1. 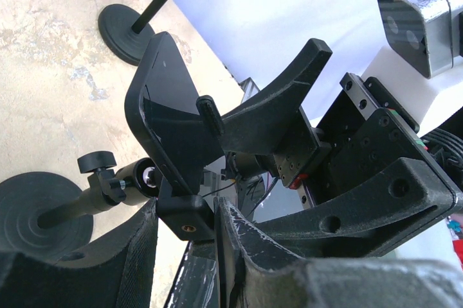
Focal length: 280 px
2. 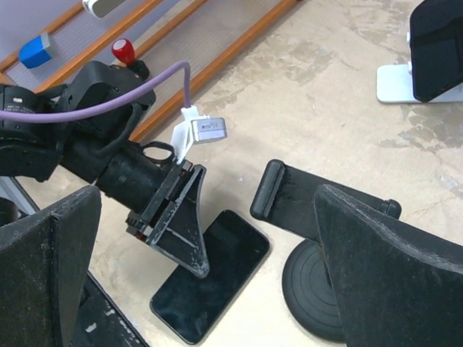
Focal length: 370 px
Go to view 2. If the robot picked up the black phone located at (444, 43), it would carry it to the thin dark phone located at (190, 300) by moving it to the left in the frame.
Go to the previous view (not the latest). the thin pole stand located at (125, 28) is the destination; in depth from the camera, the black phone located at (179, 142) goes farther
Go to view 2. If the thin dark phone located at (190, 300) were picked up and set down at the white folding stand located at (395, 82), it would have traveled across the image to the right.
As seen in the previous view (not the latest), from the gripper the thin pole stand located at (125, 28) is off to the left.
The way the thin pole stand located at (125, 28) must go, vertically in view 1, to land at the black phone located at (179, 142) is down.
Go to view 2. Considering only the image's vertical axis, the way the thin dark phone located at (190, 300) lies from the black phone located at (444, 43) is down.
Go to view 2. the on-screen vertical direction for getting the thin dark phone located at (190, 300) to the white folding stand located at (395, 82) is up
